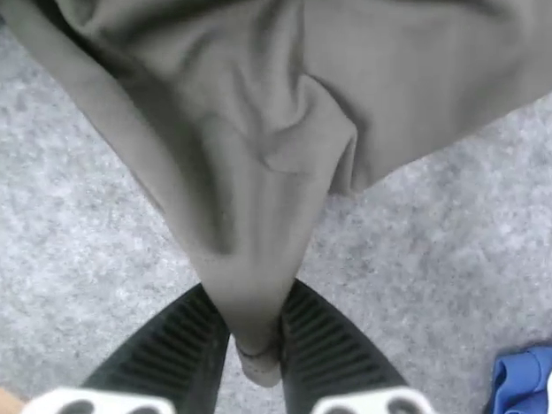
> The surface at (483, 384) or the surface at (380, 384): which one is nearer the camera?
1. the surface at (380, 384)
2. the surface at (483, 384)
1
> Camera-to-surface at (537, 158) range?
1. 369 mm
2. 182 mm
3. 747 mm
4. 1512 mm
2
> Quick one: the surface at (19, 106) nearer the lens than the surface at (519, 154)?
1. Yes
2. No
1
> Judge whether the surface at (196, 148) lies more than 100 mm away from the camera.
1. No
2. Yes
2
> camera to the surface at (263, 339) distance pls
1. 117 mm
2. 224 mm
1
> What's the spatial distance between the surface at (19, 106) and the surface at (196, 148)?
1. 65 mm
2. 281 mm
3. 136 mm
1
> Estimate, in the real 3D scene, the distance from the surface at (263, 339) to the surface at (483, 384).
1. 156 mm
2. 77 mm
1
